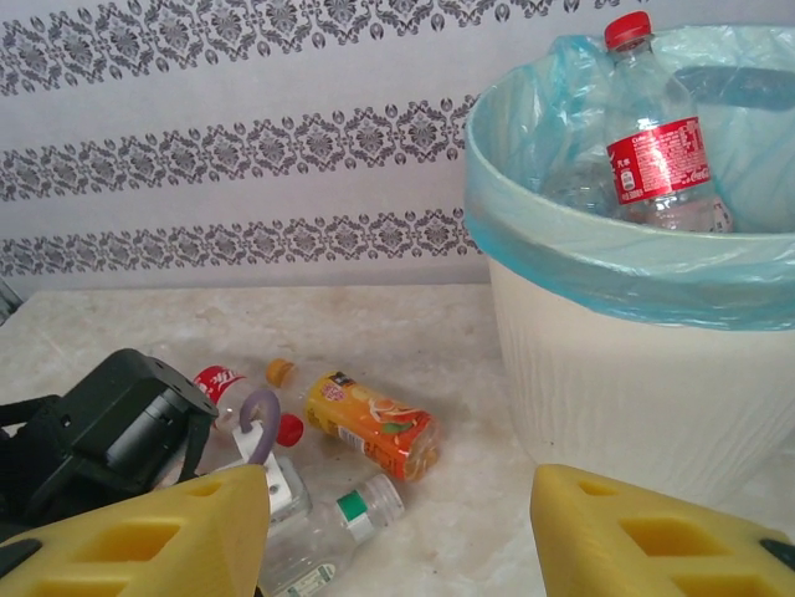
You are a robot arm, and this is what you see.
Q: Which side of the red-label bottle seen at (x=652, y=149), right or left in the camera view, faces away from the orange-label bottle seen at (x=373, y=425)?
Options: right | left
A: right
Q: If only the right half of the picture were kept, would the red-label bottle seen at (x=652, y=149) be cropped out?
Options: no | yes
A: no
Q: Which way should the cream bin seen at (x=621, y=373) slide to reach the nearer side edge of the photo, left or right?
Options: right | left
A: right
